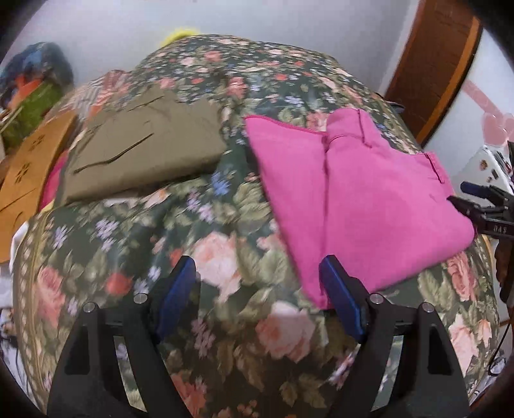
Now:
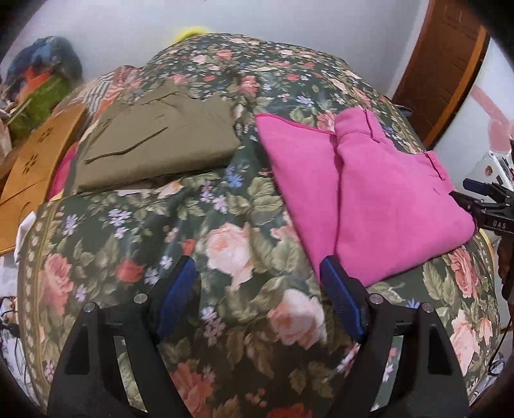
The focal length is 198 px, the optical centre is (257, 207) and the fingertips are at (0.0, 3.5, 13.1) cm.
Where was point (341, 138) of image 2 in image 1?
[332, 141]
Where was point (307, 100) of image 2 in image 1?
[296, 100]
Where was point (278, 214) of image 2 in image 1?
[265, 222]
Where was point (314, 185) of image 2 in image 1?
[304, 187]
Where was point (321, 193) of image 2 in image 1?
[311, 198]
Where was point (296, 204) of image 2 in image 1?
[285, 210]
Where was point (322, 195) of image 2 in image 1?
[312, 200]
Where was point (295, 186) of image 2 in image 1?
[284, 190]
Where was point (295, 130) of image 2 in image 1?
[284, 131]
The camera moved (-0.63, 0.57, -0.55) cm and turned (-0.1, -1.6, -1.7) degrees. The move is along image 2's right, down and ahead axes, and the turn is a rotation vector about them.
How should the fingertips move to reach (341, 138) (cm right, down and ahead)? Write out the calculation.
Same point in image 1: (332, 141)
Lens distortion: too large to triangulate
Estimated depth ≈ 15.8 cm
Right of the camera ≈ 7.5 cm
Down from the camera ≈ -6.2 cm
Offset = (right, down, depth) − fingertips = (7.5, -6.2, 15.8) − (0.0, 3.5, 13.1) = (7.5, -9.7, 2.7) cm
If I closed now, would that point be between the fingertips? no
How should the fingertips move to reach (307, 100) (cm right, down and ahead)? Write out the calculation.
Same point in image 1: (296, 100)
Lens distortion: too large to triangulate
Estimated depth ≈ 28.1 cm
Right of the camera ≈ 8.1 cm
Down from the camera ≈ -17.4 cm
Offset = (right, down, depth) − fingertips = (8.1, -17.4, 28.1) − (0.0, 3.5, 13.1) = (8.1, -20.9, 15.0) cm
If I closed now, would that point be between the fingertips? no
